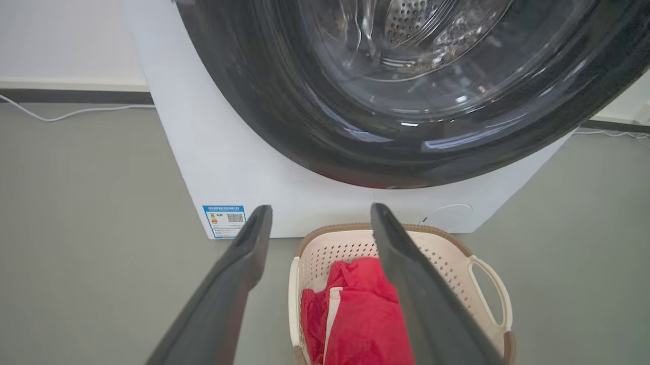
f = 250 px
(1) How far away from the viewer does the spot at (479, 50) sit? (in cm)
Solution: That's 29.5 centimetres.
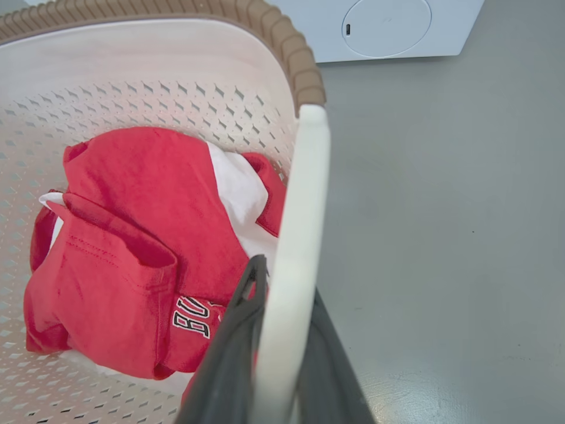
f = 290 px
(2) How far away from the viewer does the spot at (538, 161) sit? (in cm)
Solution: That's 24.5 centimetres.
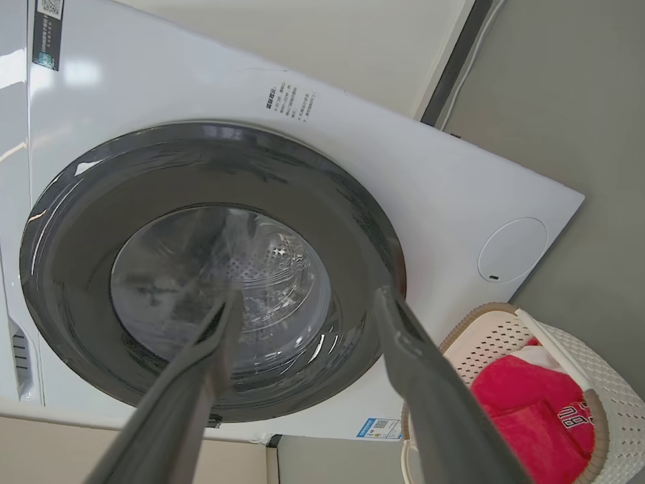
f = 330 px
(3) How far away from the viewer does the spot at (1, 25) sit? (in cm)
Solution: That's 27.8 centimetres.
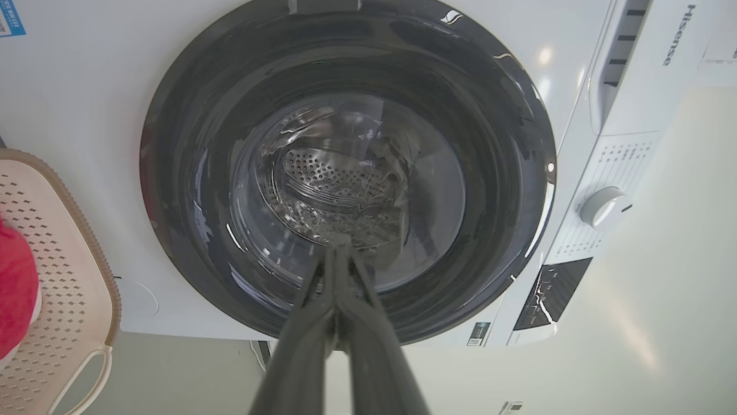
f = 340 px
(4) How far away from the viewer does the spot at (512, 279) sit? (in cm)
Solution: That's 47.0 centimetres.
